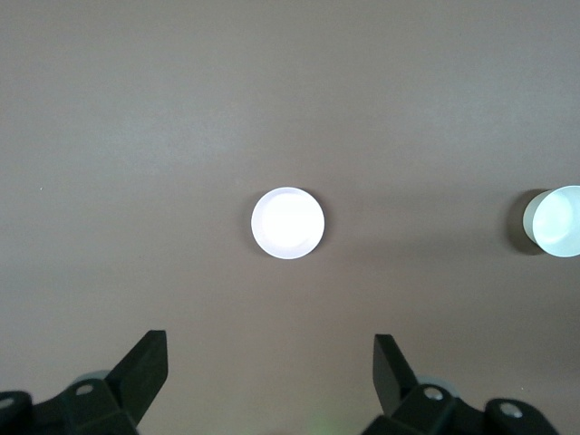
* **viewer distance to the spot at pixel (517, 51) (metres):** 0.570
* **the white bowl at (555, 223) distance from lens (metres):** 0.593
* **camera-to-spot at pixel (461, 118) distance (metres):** 0.587
